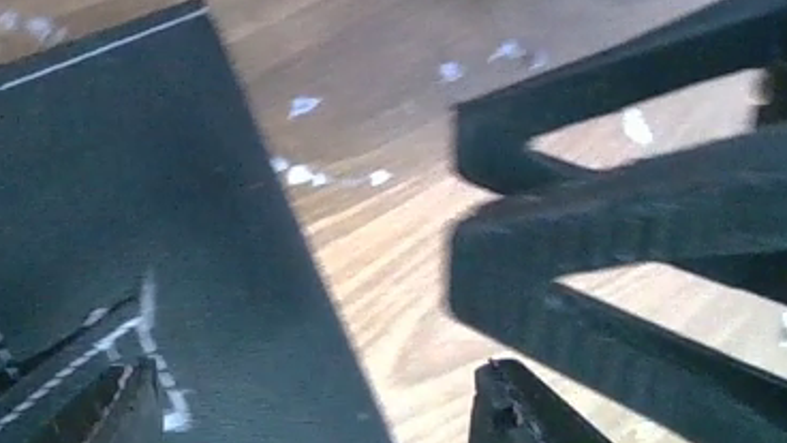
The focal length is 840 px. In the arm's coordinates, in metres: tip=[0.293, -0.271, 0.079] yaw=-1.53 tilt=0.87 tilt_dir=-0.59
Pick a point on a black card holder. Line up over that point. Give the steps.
Black card holder: at (82, 180)
Going straight down, the gripper lands at: (89, 377)
Gap right in the image ≈ -0.012 m
Gap up in the image ≈ 0.033 m
Image right, in the arm's axes = (cos(yaw), sin(yaw)) = (cos(-1.53), sin(-1.53)) = (0.041, -0.999)
Image up, in the arm's axes = (-sin(yaw), cos(yaw)) = (0.999, 0.041)
Move = gap right × image right + gap up × image up = -0.012 × (0.041, -0.999) + 0.033 × (0.999, 0.041) = (0.032, 0.013) m
New position = tip + move = (0.293, -0.271) + (0.032, 0.013) = (0.325, -0.258) m
Distance to move = √(0.032² + 0.013²) = 0.035 m
Lined up already (within 0.02 m)? 0.035 ≥ 0.02, so no
